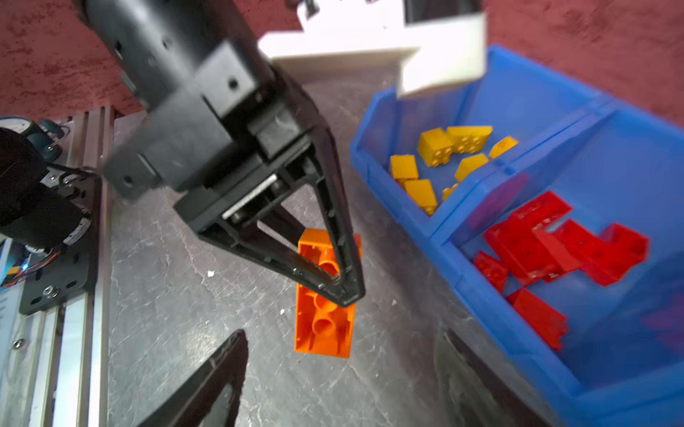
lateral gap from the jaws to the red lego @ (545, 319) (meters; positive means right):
0.185
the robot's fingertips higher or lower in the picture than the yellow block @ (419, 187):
lower
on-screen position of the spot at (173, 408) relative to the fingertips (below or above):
below
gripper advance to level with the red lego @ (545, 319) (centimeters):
8.4
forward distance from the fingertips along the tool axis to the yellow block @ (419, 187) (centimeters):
21.6
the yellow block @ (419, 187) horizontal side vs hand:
right
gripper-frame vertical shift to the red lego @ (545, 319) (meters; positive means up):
-0.091
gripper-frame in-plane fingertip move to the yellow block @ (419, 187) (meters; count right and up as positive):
[0.105, -0.028]
